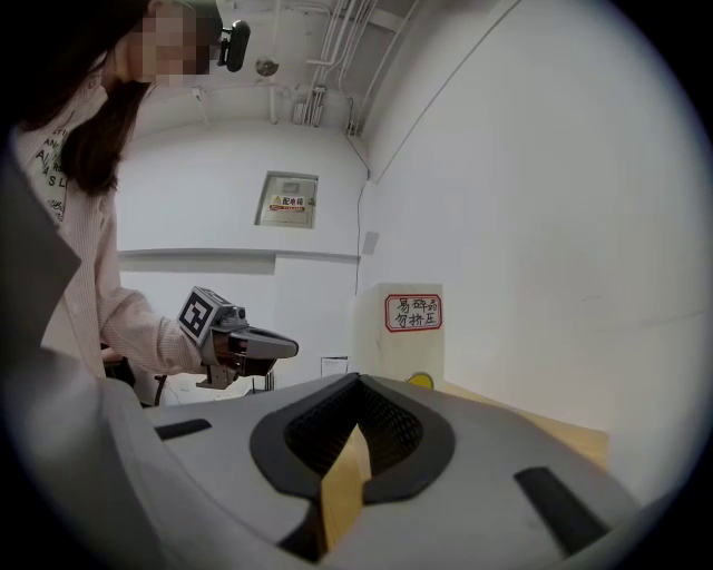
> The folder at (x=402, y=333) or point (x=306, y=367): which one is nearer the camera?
The folder at (x=402, y=333)
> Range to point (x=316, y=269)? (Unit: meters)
Approximately 1.322 m
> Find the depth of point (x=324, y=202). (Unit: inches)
Approximately 55.4 in
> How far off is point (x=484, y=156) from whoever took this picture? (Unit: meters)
Approximately 0.448 m
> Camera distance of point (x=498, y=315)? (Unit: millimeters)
Approximately 434 mm
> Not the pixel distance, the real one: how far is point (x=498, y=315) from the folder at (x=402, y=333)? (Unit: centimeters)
Approximately 52.5 cm
